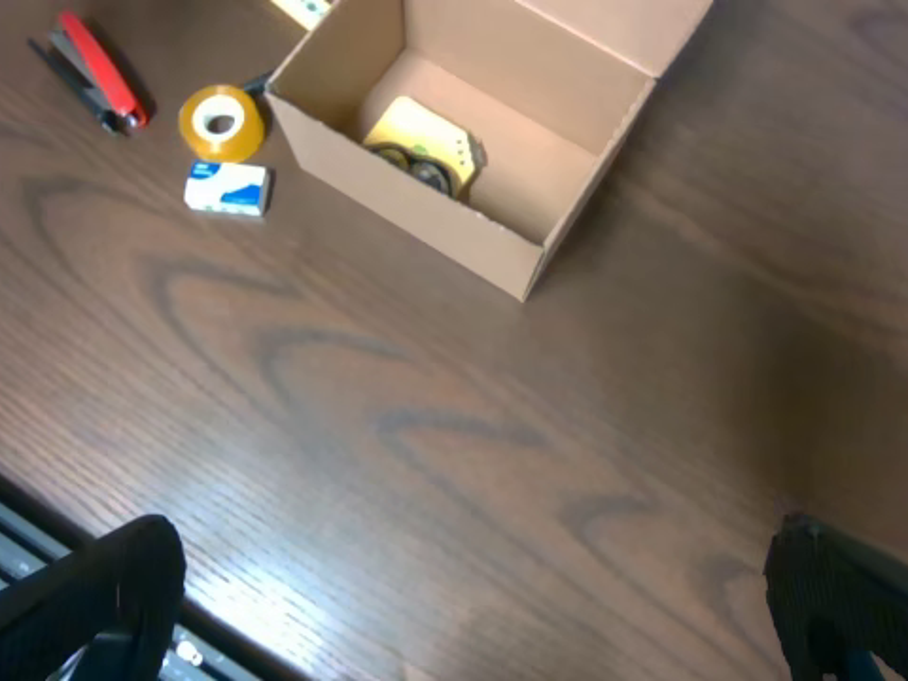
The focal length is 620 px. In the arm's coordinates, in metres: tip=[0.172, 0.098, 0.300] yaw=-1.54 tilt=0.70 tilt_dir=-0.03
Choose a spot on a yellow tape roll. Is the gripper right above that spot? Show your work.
Yellow tape roll: at (220, 123)
Going straight down, the gripper lands at: (445, 522)
Error right in the image: about -0.169 m
Error up in the image: about 0.278 m
Image right, in the arm's axes = (cos(yaw), sin(yaw)) = (cos(-1.54), sin(-1.54)) = (0.031, -1.000)
Image up, in the arm's axes = (-sin(yaw), cos(yaw)) = (1.000, 0.031)
Move = error right * image right + error up * image up = -0.169 * (0.031, -1.000) + 0.278 * (1.000, 0.031) = (0.273, 0.178) m
New position = tip + move = (0.172, 0.098) + (0.273, 0.178) = (0.445, 0.276) m
Distance to move = sqrt(0.273^2 + 0.178^2) = 0.326 m
Lined up (within 0.02 m)? 0.326 >= 0.02, so no
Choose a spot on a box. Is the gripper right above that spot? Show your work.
Box: at (536, 69)
Going straight down, the gripper lands at: (445, 522)
Error right in the image: about 0.058 m
Error up in the image: about 0.299 m
Image right, in the arm's axes = (cos(yaw), sin(yaw)) = (cos(-1.54), sin(-1.54)) = (0.031, -1.000)
Image up, in the arm's axes = (-sin(yaw), cos(yaw)) = (1.000, 0.031)
Move = error right * image right + error up * image up = 0.058 * (0.031, -1.000) + 0.299 * (1.000, 0.031) = (0.301, -0.049) m
New position = tip + move = (0.172, 0.098) + (0.301, -0.049) = (0.473, 0.049) m
Distance to move = sqrt(0.301^2 + (-0.049)^2) = 0.305 m
Lined up (within 0.02 m)? 0.305 >= 0.02, so no
